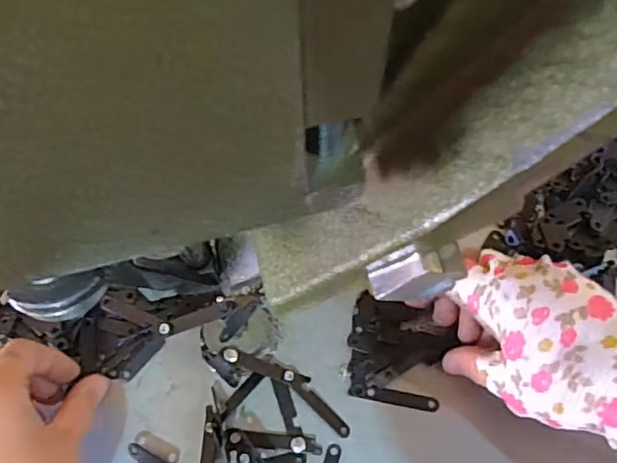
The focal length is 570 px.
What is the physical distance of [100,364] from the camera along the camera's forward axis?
35.0cm

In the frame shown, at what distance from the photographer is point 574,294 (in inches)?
10.68

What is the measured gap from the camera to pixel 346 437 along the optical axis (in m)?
0.333

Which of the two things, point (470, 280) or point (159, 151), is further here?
point (470, 280)

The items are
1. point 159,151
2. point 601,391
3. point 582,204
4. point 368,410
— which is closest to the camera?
point 159,151

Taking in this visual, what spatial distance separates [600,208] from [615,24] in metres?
0.306

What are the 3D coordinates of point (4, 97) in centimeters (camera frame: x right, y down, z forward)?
(-4.0, -1.7, 7.4)

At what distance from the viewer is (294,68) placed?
0.083m

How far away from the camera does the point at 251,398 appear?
34.2 centimetres

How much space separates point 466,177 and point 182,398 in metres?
0.267

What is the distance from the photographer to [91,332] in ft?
1.160

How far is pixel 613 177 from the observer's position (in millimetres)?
388

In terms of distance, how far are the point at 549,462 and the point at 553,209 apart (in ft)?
0.527

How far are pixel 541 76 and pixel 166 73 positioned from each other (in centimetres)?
8.2

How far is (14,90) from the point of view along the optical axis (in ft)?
0.239

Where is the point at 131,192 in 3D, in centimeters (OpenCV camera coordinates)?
(-3.2, -0.7, 10.2)

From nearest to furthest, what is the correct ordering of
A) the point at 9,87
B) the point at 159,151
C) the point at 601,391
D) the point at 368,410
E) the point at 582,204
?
the point at 9,87, the point at 159,151, the point at 601,391, the point at 368,410, the point at 582,204

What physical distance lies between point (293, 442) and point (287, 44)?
0.293m

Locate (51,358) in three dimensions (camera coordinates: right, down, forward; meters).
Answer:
(-0.148, 0.074, 0.327)

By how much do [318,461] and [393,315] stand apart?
9.7cm

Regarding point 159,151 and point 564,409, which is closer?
point 159,151

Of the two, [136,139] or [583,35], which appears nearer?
[136,139]

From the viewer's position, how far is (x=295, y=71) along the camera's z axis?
0.084 m
